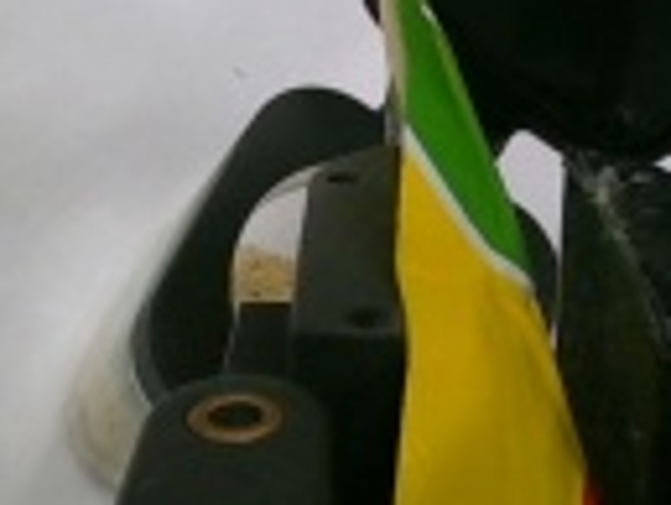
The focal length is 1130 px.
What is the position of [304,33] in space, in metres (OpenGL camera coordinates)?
(-0.009, 0.063, -0.327)

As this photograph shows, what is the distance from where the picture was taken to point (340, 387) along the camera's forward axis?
8.3cm

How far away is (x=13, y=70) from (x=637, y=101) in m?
0.159

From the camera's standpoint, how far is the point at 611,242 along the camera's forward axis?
0.302 ft

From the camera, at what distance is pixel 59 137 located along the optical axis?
288 millimetres

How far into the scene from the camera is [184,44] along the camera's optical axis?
1.019 feet

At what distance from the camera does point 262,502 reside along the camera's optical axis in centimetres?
6.8

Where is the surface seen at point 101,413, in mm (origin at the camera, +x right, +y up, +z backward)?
(-53, -37, -260)

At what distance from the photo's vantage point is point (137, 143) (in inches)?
11.65

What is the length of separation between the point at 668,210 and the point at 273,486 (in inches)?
1.76

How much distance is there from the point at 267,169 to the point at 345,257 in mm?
124

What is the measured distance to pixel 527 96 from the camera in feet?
0.740

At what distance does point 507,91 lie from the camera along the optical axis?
0.741 feet

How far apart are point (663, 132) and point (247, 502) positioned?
17.1cm

